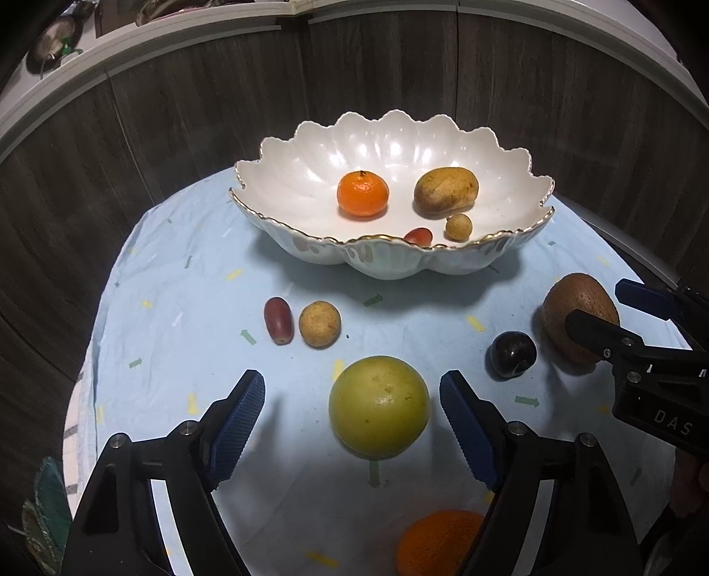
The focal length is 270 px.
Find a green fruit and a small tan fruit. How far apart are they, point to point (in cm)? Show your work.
Green fruit: pixel (380, 409), depth: about 10.2 cm
Small tan fruit: pixel (318, 322), depth: about 15.7 cm
Gap in the image plane: about 4.3 cm
Depth gap = 15.7 - 10.2 = 5.5 cm
Total distance = sqrt(gap in the image plane^2 + depth gap^2) = sqrt(4.3^2 + 5.5^2) = 7.0 cm
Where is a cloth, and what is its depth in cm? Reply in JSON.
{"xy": [178, 331], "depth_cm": 17.8}
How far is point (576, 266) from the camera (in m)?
0.190
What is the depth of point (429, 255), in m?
0.136
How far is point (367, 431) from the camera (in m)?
0.101
